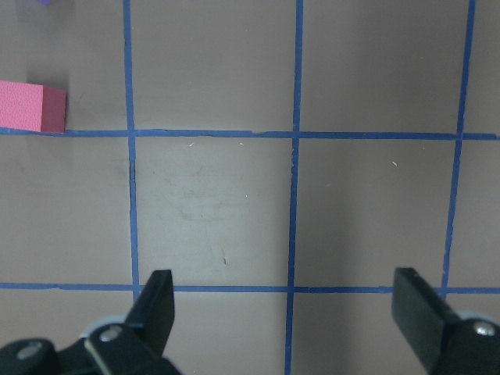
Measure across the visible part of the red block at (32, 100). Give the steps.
True span ≈ 5.9 cm
Opposite edges: (30, 130), (34, 84)
Span in the image = √((34 - 30)² + (130 - 84)²) = 46 px
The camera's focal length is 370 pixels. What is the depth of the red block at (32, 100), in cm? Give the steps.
Depth = focal length × true span / span in the image = 370 × 5.9 / 46 = 47.5 cm
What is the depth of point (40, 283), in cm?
56.4
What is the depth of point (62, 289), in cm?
56.6
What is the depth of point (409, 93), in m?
0.525
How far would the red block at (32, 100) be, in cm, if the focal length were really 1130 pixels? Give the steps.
Depth = focal length × true span / span in the image = 1130 × 5.9 / 46 = 144.9 cm
